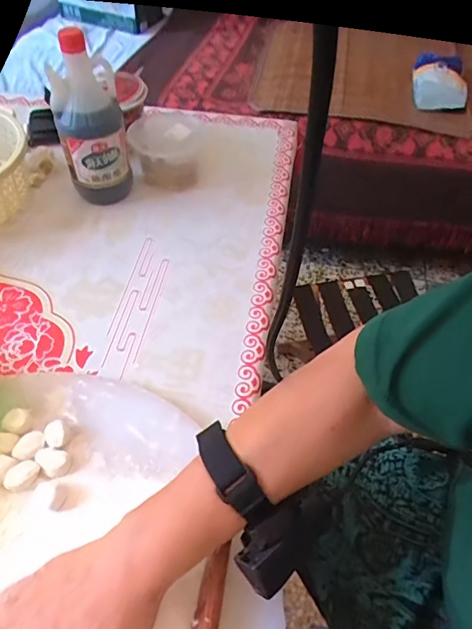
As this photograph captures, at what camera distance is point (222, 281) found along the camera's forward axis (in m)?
0.62

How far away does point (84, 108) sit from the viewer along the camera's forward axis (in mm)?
607

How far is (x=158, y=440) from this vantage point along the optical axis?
462 millimetres

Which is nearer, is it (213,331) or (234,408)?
(234,408)

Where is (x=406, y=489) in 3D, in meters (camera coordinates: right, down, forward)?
(0.174, 0.178, 0.490)

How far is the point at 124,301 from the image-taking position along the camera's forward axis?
59.2 centimetres

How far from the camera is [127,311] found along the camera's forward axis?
58.3cm

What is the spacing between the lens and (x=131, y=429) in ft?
1.54

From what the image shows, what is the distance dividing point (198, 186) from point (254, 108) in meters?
0.66

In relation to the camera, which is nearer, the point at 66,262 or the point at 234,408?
the point at 234,408

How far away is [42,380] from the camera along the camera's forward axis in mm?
504

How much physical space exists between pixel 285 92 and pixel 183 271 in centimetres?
89.2

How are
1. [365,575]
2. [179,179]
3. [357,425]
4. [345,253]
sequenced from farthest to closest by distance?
[345,253]
[179,179]
[365,575]
[357,425]

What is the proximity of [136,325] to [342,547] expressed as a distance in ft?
1.09

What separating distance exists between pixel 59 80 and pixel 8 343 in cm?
32.6

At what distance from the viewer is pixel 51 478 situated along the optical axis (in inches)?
16.90

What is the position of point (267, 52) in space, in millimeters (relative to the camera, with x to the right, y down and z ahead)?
(95, -793, 1456)

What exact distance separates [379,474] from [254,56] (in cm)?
133.5

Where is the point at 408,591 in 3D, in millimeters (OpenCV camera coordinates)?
(156, 251, 436)

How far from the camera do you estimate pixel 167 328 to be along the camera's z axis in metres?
0.57

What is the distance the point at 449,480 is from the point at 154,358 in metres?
0.34

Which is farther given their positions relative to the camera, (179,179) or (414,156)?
(414,156)

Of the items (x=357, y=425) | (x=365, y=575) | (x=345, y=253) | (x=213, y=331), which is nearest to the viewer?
(x=357, y=425)
